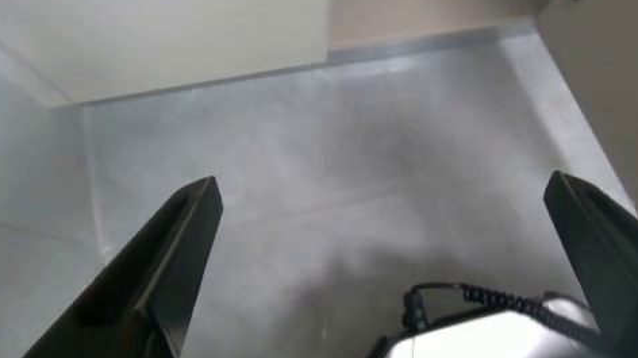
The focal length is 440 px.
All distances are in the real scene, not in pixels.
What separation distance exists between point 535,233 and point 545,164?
13.9 cm

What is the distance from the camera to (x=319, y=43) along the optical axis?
69.3 cm

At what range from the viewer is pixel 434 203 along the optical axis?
79.8 cm

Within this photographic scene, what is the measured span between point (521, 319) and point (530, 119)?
19.48 inches

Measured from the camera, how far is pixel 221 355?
72.7cm

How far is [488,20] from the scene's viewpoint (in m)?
0.765

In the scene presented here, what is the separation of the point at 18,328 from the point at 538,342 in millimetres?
615

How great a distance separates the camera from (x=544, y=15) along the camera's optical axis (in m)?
0.753

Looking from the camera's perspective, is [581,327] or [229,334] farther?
[229,334]

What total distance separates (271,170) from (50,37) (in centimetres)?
37.3

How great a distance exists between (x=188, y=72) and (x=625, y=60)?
649 mm

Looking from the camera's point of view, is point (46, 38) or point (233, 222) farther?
point (233, 222)

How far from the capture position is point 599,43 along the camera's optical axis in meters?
0.656

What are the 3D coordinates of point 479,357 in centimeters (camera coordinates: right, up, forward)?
(18.5, -20.6, 48.3)

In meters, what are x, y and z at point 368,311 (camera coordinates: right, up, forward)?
(0.085, -0.230, 0.745)

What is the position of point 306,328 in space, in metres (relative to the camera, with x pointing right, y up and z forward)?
(-0.022, -0.255, 0.736)

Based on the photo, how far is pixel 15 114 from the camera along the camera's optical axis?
2.059 ft

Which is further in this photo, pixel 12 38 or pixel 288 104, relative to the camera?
pixel 288 104

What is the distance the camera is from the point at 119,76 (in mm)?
667

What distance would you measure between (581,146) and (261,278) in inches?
26.27

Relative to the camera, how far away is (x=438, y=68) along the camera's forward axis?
0.874m
